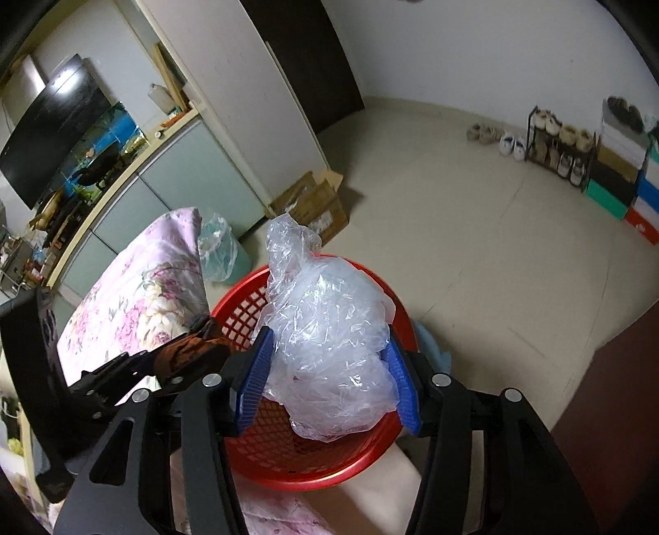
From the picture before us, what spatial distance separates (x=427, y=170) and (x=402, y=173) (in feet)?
0.45

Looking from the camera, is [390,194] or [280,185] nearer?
[280,185]

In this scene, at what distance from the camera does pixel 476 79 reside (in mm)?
1016

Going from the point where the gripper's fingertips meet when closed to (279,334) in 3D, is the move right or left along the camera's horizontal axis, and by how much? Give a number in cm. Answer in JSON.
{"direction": "left", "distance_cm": 2.4}

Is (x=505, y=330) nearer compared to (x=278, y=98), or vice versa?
(x=505, y=330)

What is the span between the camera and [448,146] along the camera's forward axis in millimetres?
1252

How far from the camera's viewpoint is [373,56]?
142.0 centimetres

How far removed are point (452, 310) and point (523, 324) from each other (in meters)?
0.27

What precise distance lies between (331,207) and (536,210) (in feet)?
3.13

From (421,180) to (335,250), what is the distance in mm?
580

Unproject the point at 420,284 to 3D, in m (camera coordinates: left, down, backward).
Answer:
(-0.341, 0.049, -0.880)

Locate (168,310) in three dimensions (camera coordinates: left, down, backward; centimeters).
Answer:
(19.5, 4.9, -26.6)

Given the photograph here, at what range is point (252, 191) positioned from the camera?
126.0 centimetres

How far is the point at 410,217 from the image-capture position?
106.7cm

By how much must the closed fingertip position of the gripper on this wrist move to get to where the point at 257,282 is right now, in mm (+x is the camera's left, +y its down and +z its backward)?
(71, -24, -120)

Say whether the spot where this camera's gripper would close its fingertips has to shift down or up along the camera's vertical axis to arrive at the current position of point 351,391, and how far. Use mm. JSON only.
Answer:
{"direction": "down", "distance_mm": 18}

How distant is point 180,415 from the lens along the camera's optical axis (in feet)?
0.20

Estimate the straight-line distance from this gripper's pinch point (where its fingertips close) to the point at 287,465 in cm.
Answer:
13.6

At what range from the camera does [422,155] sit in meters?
1.28

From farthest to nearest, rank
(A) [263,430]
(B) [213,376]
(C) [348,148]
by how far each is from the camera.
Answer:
(C) [348,148], (A) [263,430], (B) [213,376]

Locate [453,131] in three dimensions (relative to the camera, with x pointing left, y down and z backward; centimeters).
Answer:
(-82.1, -90.5, -132.0)

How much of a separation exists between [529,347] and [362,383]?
32.71 inches

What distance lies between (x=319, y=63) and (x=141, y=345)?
214.8 cm

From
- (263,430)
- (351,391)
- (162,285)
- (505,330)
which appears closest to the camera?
(351,391)

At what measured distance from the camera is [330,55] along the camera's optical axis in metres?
1.50

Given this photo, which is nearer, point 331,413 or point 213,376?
point 213,376

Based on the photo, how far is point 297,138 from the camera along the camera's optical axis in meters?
0.95
